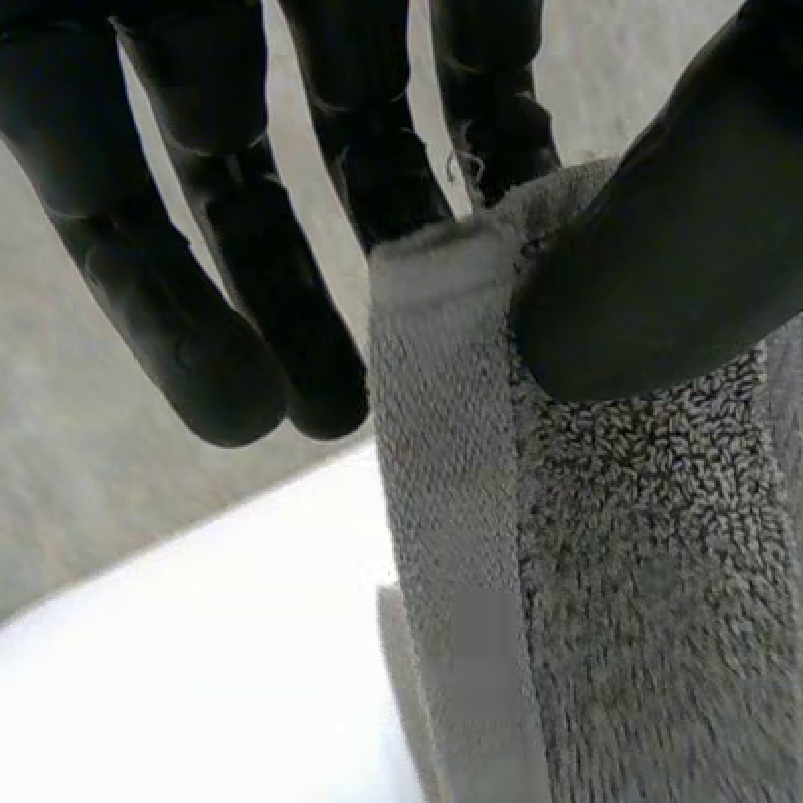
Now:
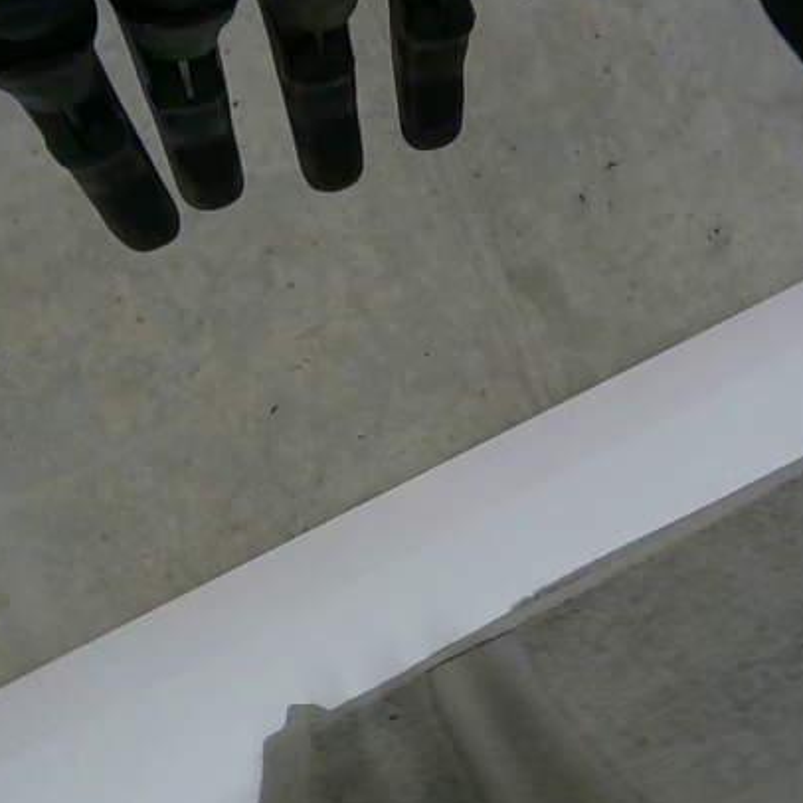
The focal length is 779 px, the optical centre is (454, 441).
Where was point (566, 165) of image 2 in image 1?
[576, 124]
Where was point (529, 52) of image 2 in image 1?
[546, 15]
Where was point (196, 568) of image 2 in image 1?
[238, 486]
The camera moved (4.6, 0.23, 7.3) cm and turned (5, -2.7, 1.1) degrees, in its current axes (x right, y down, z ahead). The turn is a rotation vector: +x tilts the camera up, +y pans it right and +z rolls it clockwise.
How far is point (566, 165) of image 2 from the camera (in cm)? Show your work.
In image 1: (576, 124)
Lens distortion: small
With the camera's turn undone = (576, 124) rotated by (-5, 2.7, -1.1) degrees = (604, 196)
Parallax in x = 604 − 566 = 38 px
Pixels from centre = 604 − 454 = 150 px
Depth = (focal length × move right − pixels from centre × move ahead) / parallax = (779 × 4.6 − 150 × 7.3) / 38 = (3583.4 − 1095) / 38 = 2488.4 / 38 = 65.5 cm
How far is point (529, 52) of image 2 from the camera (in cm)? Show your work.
In image 1: (546, 15)
Lens distortion: small
With the camera's turn undone = (546, 15) rotated by (-5, 2.7, -1.1) degrees = (571, 95)
Parallax in y = 95 − 52 = 43 px
Pixels from centre = 95 − 441 = -346 px
Depth = (focal length × move down − pixels from centre × move ahead) / parallax = (779 × 0.23 − (-346) × 7.3) / 43 = (179.17 − (-2525.8)) / 43 = 2704.97 / 43 = 62.9 cm
